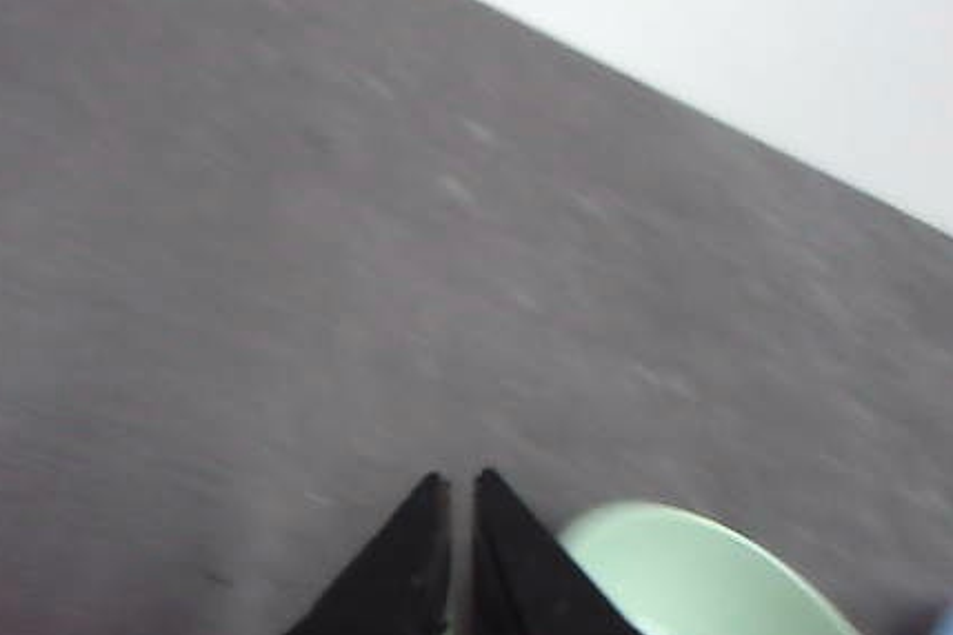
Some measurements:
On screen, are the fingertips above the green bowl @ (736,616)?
yes
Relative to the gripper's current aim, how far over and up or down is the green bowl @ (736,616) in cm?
right 9, then down 15
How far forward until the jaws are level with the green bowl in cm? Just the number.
16
